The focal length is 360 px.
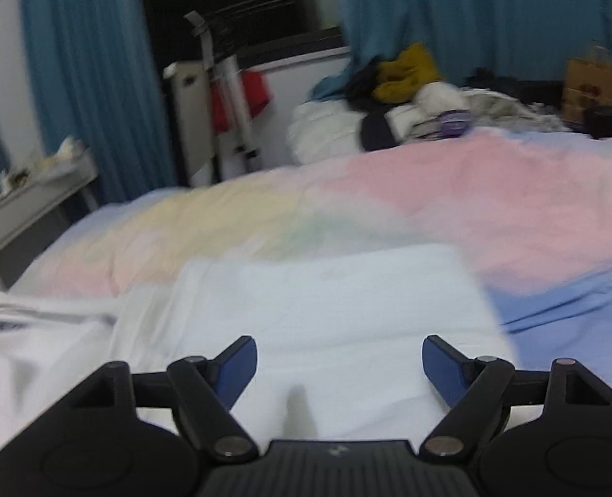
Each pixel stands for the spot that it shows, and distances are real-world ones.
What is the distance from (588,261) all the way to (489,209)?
0.147 meters

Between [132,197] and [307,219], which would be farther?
[132,197]

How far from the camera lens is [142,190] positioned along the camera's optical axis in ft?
5.952

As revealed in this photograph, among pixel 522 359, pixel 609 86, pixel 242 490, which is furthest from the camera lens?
pixel 609 86

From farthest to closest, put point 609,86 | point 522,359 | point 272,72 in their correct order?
point 272,72, point 609,86, point 522,359

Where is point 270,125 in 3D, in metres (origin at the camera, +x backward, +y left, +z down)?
(-1.679, 0.182, -0.599)

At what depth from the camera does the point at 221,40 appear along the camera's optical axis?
3.807 feet

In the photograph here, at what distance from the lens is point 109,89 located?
157.2 cm

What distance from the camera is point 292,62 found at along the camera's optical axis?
1.538m

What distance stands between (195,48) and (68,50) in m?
0.791

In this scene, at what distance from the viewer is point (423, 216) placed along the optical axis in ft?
1.430

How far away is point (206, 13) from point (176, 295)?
71.43 inches

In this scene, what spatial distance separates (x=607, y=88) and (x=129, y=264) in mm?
1776

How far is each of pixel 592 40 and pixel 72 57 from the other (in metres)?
2.828

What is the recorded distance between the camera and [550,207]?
38.3 cm

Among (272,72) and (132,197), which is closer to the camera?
(272,72)

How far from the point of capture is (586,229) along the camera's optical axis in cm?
33.5

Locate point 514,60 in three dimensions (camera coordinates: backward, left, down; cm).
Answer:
(-133.6, -97.1, -91.5)

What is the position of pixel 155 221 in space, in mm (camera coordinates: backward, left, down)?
(-602, 270, -48)

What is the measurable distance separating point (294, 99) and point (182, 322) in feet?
5.007

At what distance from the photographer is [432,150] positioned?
54.6 cm

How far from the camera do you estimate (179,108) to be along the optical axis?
96.7 centimetres

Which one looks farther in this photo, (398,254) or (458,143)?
(458,143)
